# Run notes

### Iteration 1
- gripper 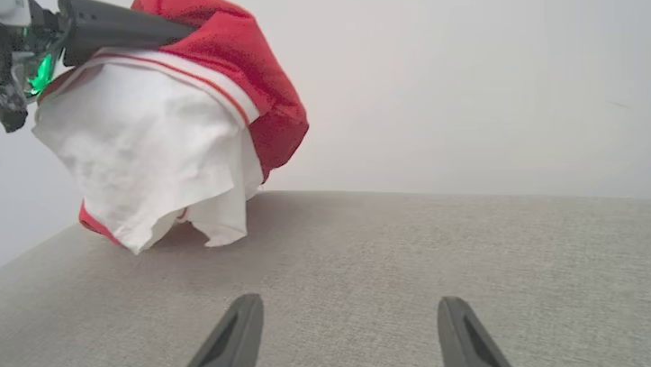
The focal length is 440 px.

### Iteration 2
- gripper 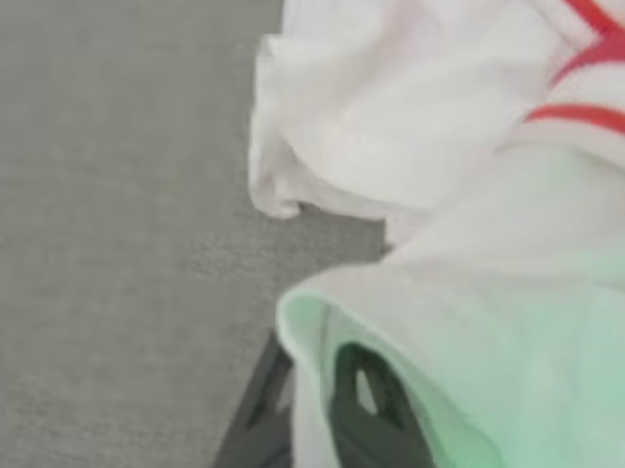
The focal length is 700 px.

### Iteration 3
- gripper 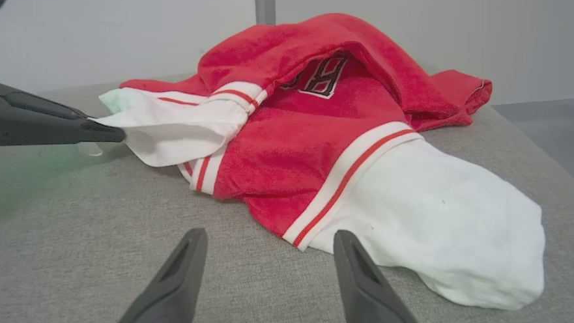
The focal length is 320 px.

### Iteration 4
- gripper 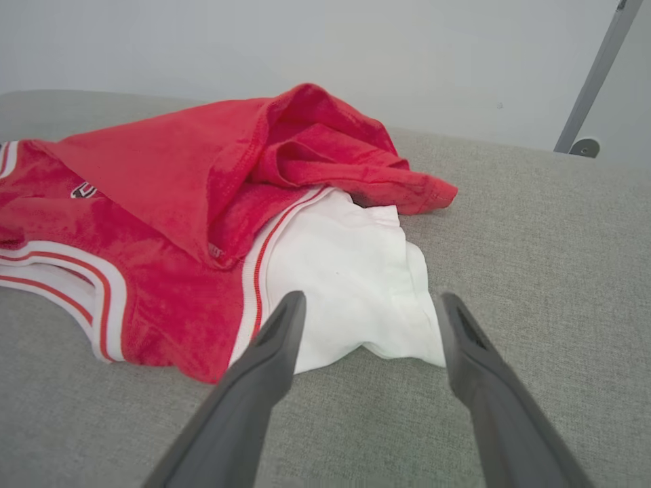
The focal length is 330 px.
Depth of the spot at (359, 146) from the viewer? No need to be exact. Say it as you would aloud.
Twenty-six centimetres.

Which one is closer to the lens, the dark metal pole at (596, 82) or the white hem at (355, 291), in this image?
The white hem.

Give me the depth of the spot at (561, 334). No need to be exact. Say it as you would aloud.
Eighteen centimetres.

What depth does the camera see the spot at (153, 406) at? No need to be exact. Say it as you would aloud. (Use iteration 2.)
Eighteen centimetres.

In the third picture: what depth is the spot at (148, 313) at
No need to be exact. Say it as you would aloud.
Seven centimetres.

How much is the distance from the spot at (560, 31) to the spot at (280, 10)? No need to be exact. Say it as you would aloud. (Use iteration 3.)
Sixty-eight centimetres.

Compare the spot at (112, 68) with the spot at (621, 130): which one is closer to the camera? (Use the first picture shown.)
The spot at (112, 68).

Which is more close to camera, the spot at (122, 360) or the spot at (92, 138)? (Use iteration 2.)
The spot at (122, 360).

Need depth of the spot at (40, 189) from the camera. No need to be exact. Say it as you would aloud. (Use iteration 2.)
Twenty-two centimetres.

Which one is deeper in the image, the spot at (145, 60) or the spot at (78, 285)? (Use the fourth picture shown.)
The spot at (145, 60).

